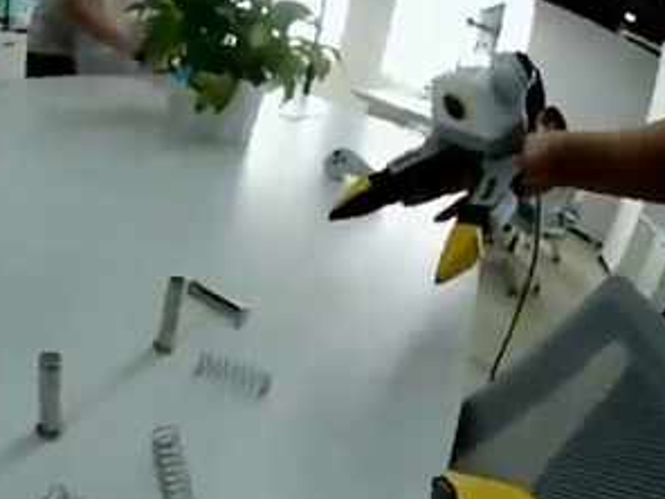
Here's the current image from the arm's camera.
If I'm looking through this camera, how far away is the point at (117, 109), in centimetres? Approximately 93.4 cm
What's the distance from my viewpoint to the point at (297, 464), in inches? Approximately 10.5 in
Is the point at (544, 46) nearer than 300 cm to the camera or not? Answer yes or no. No
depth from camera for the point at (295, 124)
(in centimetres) Approximately 126.0 cm
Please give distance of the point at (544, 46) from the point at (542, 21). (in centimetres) Approximately 26.8 cm
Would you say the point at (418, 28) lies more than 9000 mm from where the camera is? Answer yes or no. No
